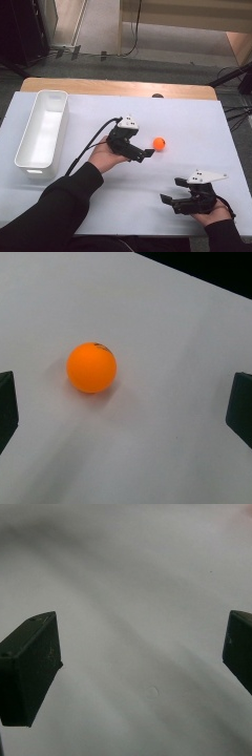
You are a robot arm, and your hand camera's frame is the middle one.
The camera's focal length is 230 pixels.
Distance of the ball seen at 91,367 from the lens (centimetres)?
16.8 cm or so.

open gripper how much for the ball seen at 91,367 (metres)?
The ball seen at 91,367: about 0.038 m.

